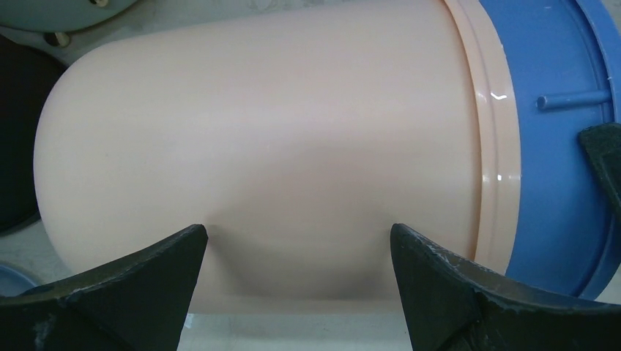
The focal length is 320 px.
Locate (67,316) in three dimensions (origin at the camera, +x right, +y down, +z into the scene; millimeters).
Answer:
(-50, 28, 64)

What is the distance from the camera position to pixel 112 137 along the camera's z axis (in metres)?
0.153

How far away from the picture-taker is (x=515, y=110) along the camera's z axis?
13.0cm

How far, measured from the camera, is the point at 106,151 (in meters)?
0.153

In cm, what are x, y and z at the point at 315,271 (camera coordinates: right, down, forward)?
(0.0, 4.5, 15.1)

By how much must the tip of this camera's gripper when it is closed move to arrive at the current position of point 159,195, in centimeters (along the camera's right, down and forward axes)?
(-6.7, -1.6, 0.1)

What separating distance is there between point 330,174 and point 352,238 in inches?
1.24

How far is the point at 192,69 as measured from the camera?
0.158 meters

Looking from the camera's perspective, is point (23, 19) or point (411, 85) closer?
point (411, 85)

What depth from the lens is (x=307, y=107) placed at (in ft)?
0.449

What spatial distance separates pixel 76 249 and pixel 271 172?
0.117 meters

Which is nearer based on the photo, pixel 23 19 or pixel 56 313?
pixel 56 313

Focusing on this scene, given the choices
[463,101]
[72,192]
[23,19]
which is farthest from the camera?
[23,19]

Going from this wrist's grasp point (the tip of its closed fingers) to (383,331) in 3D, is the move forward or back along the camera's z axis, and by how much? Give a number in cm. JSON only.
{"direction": "forward", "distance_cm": 18.7}

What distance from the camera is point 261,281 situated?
15.7 cm

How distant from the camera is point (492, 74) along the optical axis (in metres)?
0.132

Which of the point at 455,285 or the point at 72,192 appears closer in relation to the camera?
the point at 455,285

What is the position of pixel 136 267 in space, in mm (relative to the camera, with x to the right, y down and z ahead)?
(-52, 26, 91)

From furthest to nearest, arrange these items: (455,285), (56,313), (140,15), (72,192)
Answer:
(140,15) → (72,192) → (455,285) → (56,313)

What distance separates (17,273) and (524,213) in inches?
18.40

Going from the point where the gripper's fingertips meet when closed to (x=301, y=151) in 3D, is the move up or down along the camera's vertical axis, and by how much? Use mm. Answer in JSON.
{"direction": "up", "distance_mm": 36}

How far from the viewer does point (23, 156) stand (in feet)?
1.008

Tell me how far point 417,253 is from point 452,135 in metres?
0.054

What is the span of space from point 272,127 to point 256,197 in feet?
0.105

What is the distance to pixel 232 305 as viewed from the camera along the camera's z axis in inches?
6.79

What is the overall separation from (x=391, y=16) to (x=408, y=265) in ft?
0.383

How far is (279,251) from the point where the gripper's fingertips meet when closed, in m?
0.014
